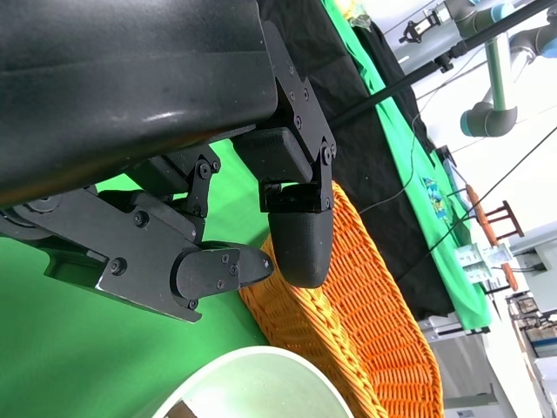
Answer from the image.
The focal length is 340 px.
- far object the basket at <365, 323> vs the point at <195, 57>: the basket at <365, 323>
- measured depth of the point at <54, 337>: 19.2 centimeters
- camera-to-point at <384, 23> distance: 131.2 centimeters
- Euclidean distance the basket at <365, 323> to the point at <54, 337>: 35.6 centimeters
